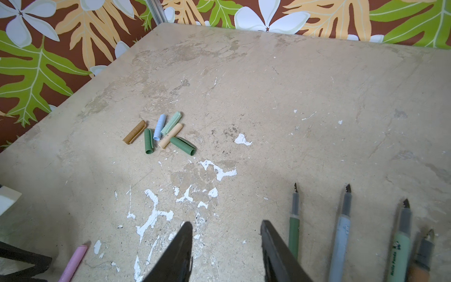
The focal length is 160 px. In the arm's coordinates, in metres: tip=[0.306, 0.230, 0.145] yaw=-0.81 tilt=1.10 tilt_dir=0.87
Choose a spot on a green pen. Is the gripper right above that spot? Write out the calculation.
Green pen: at (293, 239)
Where the gripper would land: (245, 246)
Gap right in the image ≈ 0.059 m
Gap up in the image ≈ 0.005 m
Image right, in the arm's axes = (cos(yaw), sin(yaw)) = (cos(-0.81), sin(-0.81)) = (0.689, -0.724)
Image up, in the arm's axes = (-sin(yaw), cos(yaw)) = (0.724, 0.689)
Move = gap right · image right + gap up · image up = 0.059 · (0.689, -0.724) + 0.005 · (0.724, 0.689) = (0.044, -0.039) m
New position = tip + move = (0.306, 0.230) + (0.044, -0.039) = (0.350, 0.191) m
Distance to move = √(0.044² + (-0.039)²) = 0.059 m
Lined up (within 0.02 m)? 0.059 ≥ 0.02, so no
